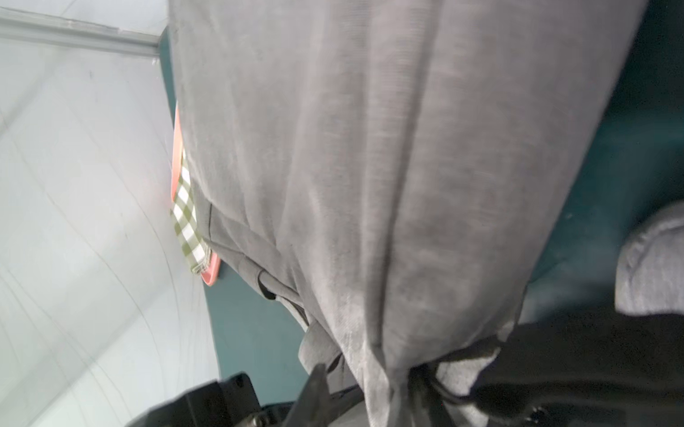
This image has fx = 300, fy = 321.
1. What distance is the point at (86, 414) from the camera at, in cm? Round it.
57 cm
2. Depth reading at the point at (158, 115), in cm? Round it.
64 cm
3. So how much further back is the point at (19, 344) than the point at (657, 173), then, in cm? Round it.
39 cm
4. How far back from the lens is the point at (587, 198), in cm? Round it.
15 cm
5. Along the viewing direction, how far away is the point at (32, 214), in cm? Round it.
52 cm
